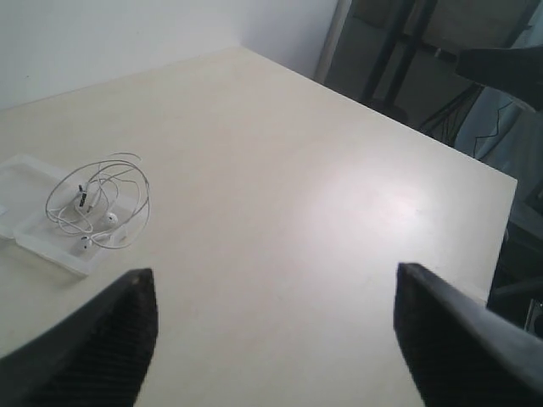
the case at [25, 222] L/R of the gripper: left
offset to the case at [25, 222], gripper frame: 26.9 cm to the left, 12.9 cm down, 31.6 cm forward
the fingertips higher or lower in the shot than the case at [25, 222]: lower
